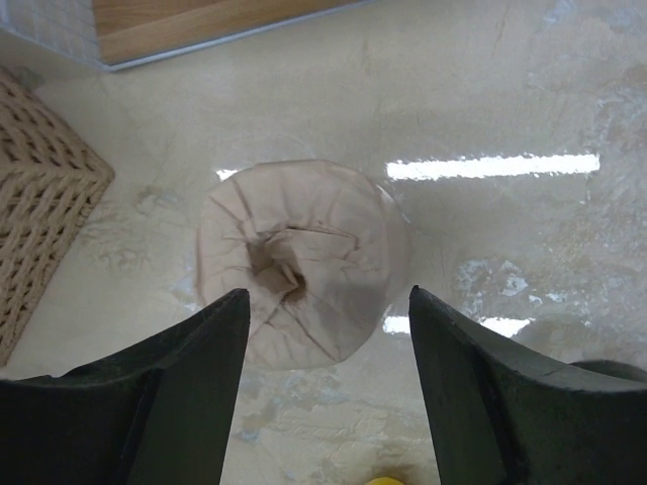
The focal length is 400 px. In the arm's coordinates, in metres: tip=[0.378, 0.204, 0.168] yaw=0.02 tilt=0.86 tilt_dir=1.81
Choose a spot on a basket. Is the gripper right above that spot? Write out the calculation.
Basket: pixel (55, 179)
Going straight down, the gripper lands at: (346, 284)
Error right in the image ~ -0.232 m
Error up in the image ~ 0.063 m
Image right, in the arm's axes = (cos(yaw), sin(yaw)) = (cos(0.02), sin(0.02)) = (1.000, 0.020)
Image up, in the arm's axes = (-sin(yaw), cos(yaw)) = (-0.020, 1.000)
Move = error right * image right + error up * image up = -0.232 * (1.000, 0.020) + 0.063 * (-0.020, 1.000) = (-0.233, 0.058) m
New position = tip + move = (0.378, 0.204) + (-0.233, 0.058) = (0.145, 0.262) m
Distance to move = sqrt((-0.233)**2 + 0.058**2) = 0.240 m
Lined up (within 0.02 m)? 0.240 >= 0.02, so no
